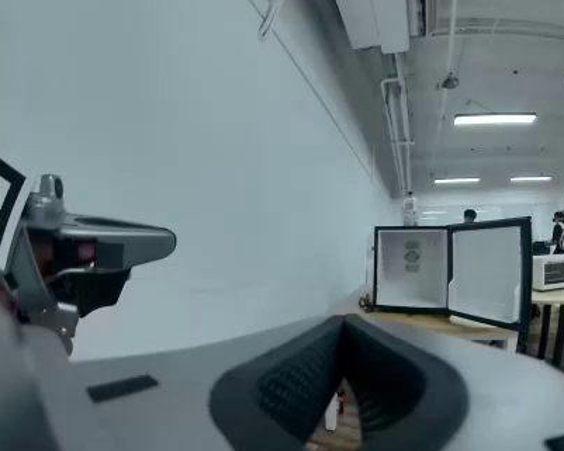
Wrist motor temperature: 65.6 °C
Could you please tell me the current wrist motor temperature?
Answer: The wrist motor temperature is 65.6 °C.
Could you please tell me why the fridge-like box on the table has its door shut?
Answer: Its door is actually open.
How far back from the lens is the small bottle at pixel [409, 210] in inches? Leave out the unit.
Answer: 42.6
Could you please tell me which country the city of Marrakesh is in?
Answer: Morocco.
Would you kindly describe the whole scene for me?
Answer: This is an indoor workspace with a large pale wall on the left and ceiling lights on the right. A gripper fills the foreground, and beyond it a small fridge-like box stands open on a wooden table. A couple of people are partly visible in the background.
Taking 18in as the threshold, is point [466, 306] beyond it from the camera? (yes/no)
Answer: yes
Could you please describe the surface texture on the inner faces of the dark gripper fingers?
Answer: The inner faces have a fine, textured pattern of small raised or recessed marks.
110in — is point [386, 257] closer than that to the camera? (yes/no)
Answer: yes
